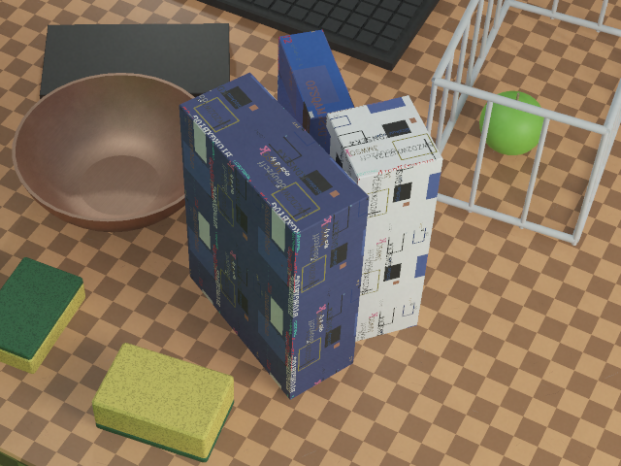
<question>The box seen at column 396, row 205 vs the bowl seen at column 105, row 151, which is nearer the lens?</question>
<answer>The box.</answer>
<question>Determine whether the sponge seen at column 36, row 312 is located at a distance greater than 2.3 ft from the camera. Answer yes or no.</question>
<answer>Yes.</answer>
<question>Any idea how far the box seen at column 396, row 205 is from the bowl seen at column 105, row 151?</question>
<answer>1 ft.</answer>
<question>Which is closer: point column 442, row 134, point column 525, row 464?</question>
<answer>Point column 525, row 464.</answer>
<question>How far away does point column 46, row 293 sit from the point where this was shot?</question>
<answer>4 ft.</answer>
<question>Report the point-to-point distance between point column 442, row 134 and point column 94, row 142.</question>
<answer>1 ft.</answer>
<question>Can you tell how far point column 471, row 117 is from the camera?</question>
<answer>4 ft.</answer>
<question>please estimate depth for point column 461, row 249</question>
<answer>4 ft.</answer>
